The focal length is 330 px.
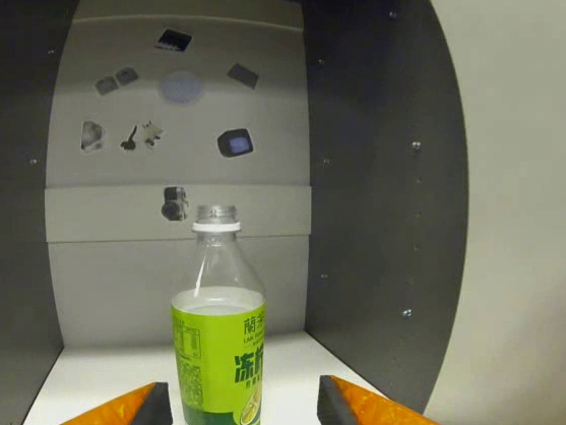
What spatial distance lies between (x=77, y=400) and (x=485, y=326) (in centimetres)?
35.3

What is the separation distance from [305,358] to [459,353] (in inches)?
8.77

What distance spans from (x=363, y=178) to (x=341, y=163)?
47 mm

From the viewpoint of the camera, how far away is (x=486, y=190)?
174mm

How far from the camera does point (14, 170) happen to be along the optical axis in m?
0.234

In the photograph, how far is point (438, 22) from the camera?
0.639 ft

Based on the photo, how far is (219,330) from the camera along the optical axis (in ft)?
0.569

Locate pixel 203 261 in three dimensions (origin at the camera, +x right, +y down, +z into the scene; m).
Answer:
(-0.048, 0.034, 0.191)

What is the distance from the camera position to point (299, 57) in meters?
0.447

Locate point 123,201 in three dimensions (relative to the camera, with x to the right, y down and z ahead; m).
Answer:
(-0.189, -0.017, 0.354)

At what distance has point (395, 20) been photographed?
24.7cm

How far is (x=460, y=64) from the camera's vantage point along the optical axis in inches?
7.08

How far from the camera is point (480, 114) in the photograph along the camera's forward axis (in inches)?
6.78

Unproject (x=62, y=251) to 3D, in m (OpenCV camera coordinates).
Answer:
(-0.266, 0.050, 0.326)

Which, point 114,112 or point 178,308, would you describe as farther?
point 114,112

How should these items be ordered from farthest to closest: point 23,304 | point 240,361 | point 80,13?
1. point 80,13
2. point 23,304
3. point 240,361

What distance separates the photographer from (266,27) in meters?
0.433

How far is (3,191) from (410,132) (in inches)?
14.37

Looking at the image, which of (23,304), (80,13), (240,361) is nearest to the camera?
(240,361)

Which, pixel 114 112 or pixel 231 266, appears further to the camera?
pixel 114 112

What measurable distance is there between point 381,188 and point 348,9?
0.256 metres

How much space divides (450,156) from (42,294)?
17.01 inches

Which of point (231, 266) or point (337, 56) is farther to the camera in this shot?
point (337, 56)
